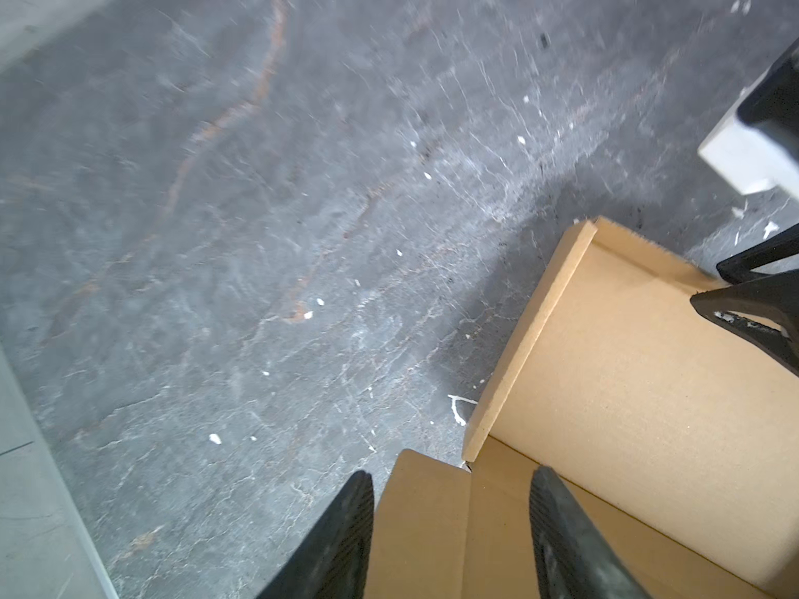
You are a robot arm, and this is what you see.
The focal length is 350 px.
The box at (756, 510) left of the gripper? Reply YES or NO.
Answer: NO
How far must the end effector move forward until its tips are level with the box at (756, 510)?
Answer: The box at (756, 510): 9.8 centimeters.
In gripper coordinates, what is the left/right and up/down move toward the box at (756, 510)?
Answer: Move the gripper 22.5 centimeters to the right and 15.9 centimeters down.
